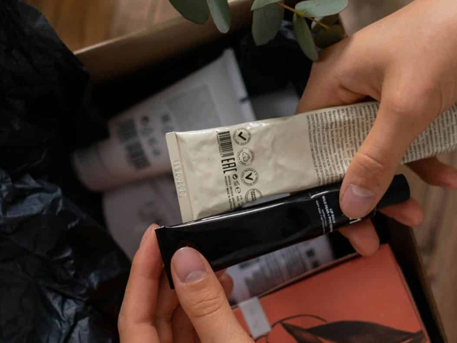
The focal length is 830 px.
Query: What distance separates the surface at <285, 288> from the cream cosmetic tube near <294, 153>?
Result: 7.5 centimetres
Query: I need to know: is the surface at <132, 113> over 90 centimetres from the camera? (Y/N)
Result: N
Query: What depth does the camera see the cream cosmetic tube near <294, 153> at?
Result: 38.5 centimetres
